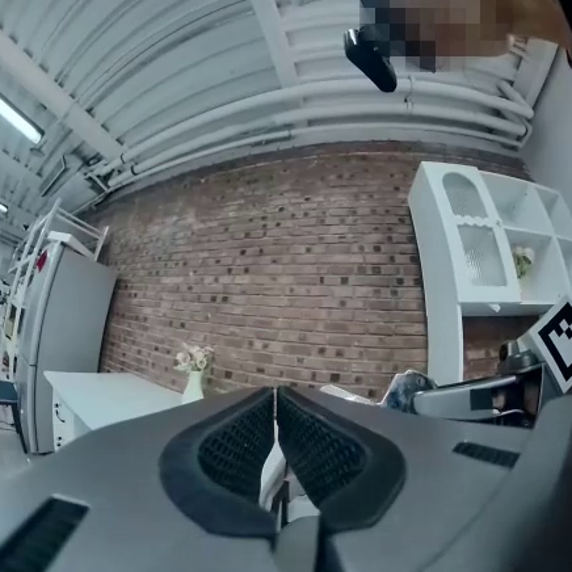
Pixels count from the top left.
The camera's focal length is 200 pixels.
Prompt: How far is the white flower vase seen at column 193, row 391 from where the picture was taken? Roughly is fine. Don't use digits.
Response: Seven hundred eighty-four millimetres

